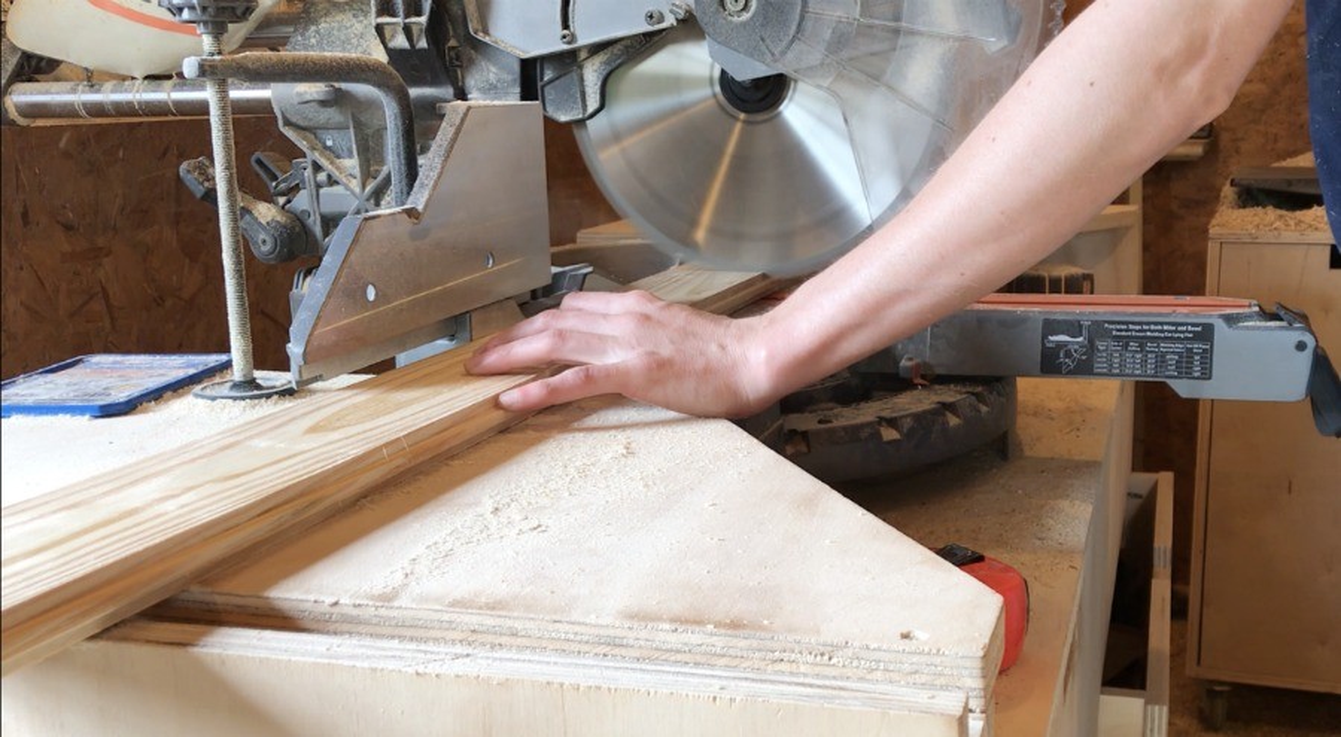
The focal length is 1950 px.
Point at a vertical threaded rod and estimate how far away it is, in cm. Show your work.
Location: (228, 218)
Edges: (210, 33), (243, 378)
Apparent span = √((243 − 210)² + (378 − 33)²) = 347 px
True span ≈ 19.6 cm
Distance from the camera = focal length × true span ÷ apparent span = 1950 × 19.6 ÷ 347 = 110.1 cm
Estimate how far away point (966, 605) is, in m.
0.866
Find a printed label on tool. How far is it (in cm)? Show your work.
Location: (1127, 349)
Edges: (1043, 347), (1213, 350)
Apparent span = √((1213 − 1043)² + (350 − 347)²) = 170 px
True span ≈ 10.9 cm
Distance from the camera = focal length × true span ÷ apparent span = 1950 × 10.9 ÷ 170 = 125.0 cm
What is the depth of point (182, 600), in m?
0.903
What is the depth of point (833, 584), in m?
0.887
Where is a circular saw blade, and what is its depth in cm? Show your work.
Location: (723, 164)
Edges: (604, 110), (866, 227)
Apparent span = √((866 − 604)² + (227 − 110)²) = 287 px
True span ≈ 21.2 cm
Distance from the camera = focal length × true span ÷ apparent span = 1950 × 21.2 ÷ 287 = 144.0 cm
